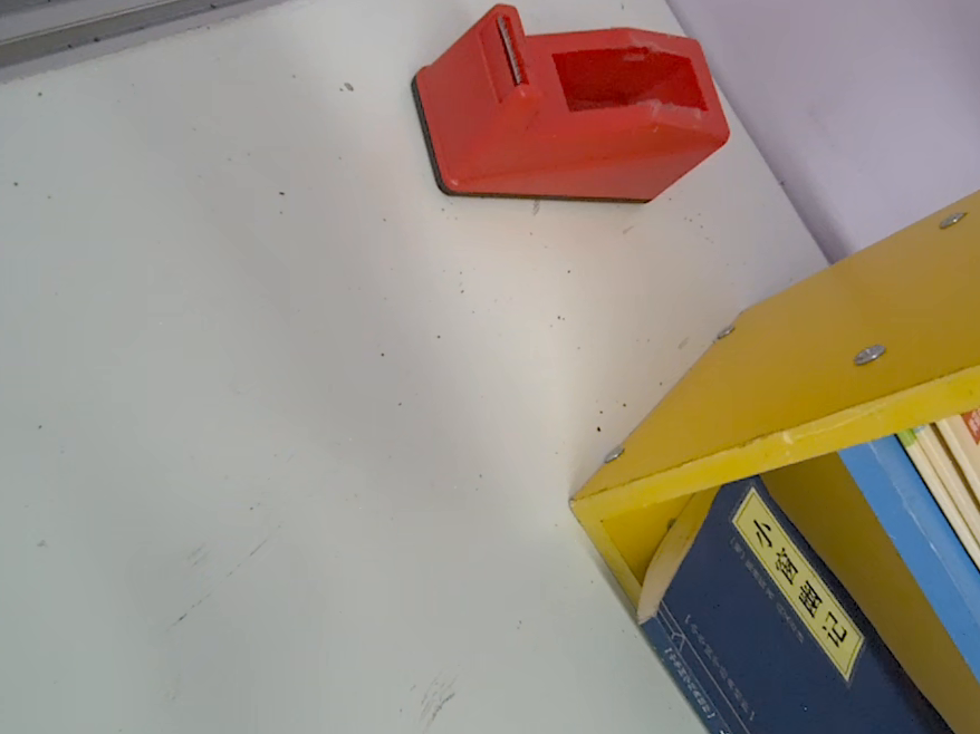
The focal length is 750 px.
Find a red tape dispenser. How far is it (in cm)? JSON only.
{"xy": [500, 117], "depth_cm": 32.2}
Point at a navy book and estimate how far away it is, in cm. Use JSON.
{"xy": [806, 698], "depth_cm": 36.1}
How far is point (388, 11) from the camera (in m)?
0.377
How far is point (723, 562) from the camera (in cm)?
35.7
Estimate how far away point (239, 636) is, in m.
0.254
